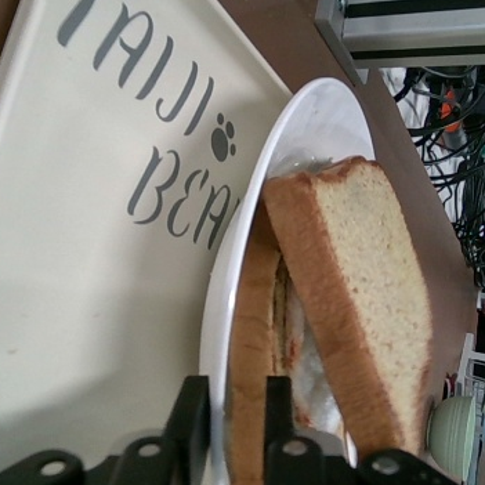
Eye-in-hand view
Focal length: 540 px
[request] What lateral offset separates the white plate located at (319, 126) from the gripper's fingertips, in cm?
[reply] right: 3.2 centimetres
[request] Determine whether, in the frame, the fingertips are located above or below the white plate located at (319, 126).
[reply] below
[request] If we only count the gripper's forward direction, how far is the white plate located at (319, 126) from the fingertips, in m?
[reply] 0.083 metres
